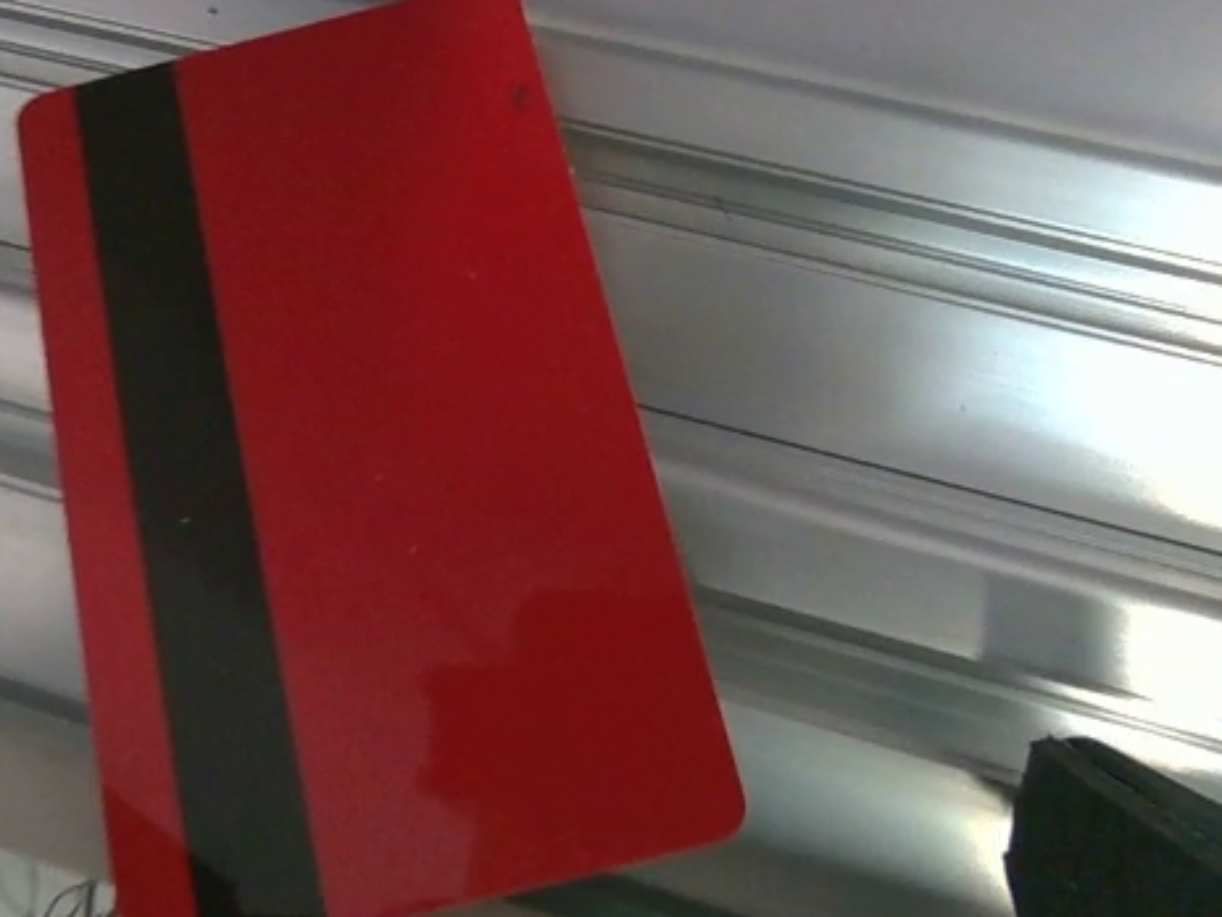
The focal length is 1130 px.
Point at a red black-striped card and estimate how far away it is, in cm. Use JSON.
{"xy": [404, 707], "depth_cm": 9.6}
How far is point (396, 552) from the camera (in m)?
0.100
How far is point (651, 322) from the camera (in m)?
0.128
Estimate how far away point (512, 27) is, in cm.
11.7
